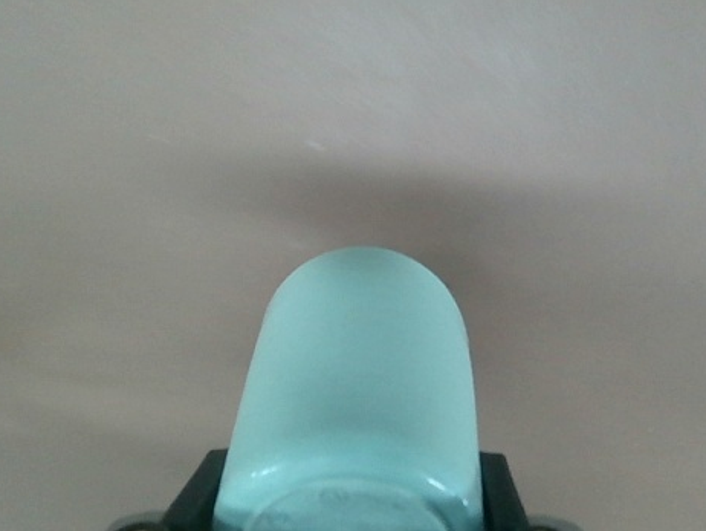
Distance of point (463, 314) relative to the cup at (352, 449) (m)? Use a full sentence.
As the crow flies, the cup at (352, 449) to point (463, 314) is 0.243 metres.
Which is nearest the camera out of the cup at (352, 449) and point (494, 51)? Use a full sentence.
Comparing how far the cup at (352, 449) and point (494, 51) are from the camera, the nearer is the cup at (352, 449).
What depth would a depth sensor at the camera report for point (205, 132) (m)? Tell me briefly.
The image puts point (205, 132) at a depth of 0.337 metres.
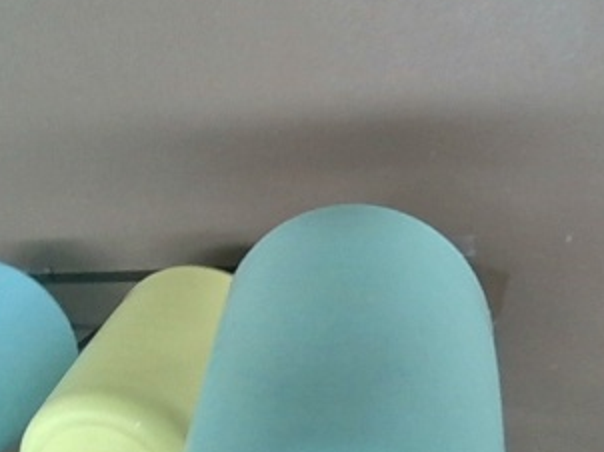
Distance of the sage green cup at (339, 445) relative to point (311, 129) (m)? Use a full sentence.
As the crow flies, point (311, 129) to the sage green cup at (339, 445) is 0.249 metres.
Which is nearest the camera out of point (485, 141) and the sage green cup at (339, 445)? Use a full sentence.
Comparing how far point (485, 141) and the sage green cup at (339, 445) are from the camera, the nearer is the sage green cup at (339, 445).
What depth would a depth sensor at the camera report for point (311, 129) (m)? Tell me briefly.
The image puts point (311, 129) at a depth of 0.357 metres.
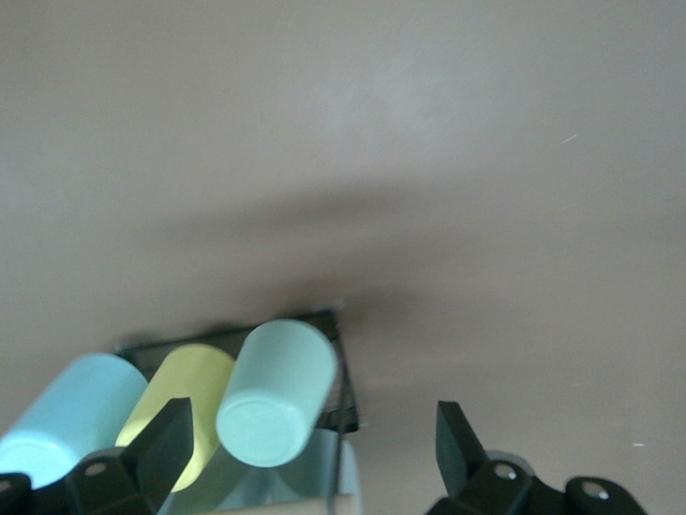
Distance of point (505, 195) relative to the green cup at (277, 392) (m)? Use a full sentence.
As the crow flies, the green cup at (277, 392) to point (505, 195) is 0.257 metres.
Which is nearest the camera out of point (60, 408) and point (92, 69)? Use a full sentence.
Comparing how far point (60, 408) and point (92, 69) are from the camera, the nearer is point (60, 408).
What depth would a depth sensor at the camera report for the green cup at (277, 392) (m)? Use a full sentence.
The image puts the green cup at (277, 392) at a depth of 0.250 metres.
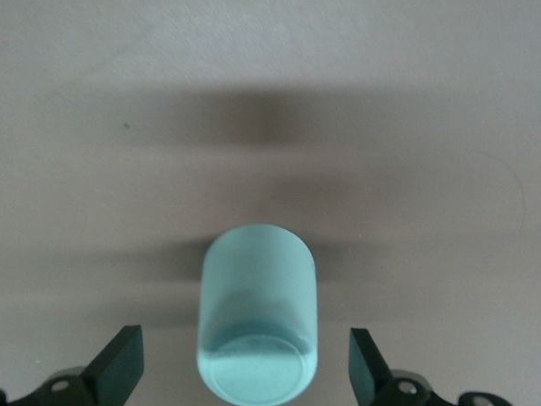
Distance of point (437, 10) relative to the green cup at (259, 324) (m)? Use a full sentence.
As the crow flies, the green cup at (259, 324) to point (437, 10) is 0.180 metres.
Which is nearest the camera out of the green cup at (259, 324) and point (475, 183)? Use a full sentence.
Comparing how far the green cup at (259, 324) and point (475, 183) are from the camera, the nearer is the green cup at (259, 324).
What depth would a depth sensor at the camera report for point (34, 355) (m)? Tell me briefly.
The image puts point (34, 355) at a depth of 0.258 metres.
